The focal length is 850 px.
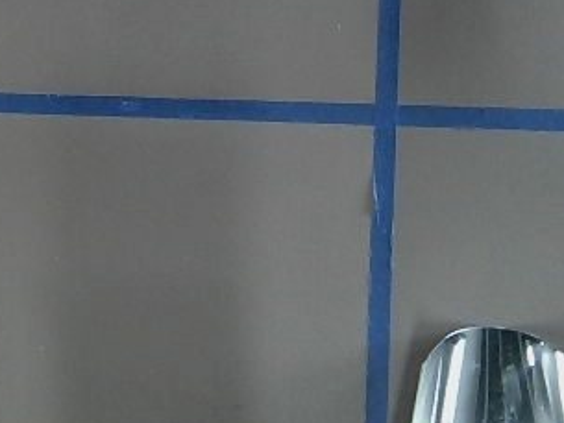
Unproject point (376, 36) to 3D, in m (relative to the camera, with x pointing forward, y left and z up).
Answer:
(0.401, -0.044, 0.082)

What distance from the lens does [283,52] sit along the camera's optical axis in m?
0.402

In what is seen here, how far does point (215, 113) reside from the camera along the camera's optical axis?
40.3cm

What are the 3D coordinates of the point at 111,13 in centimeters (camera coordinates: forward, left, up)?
(40.2, 8.2, 9.6)

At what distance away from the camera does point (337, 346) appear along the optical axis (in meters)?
0.407

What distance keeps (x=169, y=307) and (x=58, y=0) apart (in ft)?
0.519

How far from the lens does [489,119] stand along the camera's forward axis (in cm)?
40.2

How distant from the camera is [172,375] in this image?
0.409m

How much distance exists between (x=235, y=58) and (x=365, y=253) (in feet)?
0.359

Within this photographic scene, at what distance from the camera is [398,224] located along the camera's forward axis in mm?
404

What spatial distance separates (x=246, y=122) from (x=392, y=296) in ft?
0.341

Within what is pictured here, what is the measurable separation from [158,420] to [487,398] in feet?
0.485

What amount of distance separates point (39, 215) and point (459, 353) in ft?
0.665

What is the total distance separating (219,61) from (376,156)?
86mm

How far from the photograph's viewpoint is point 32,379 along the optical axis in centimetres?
41.0

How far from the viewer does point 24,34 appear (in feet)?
1.323

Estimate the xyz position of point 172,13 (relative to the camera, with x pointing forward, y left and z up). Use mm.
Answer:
(402, 52, 95)

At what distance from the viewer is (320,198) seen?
40.4 cm
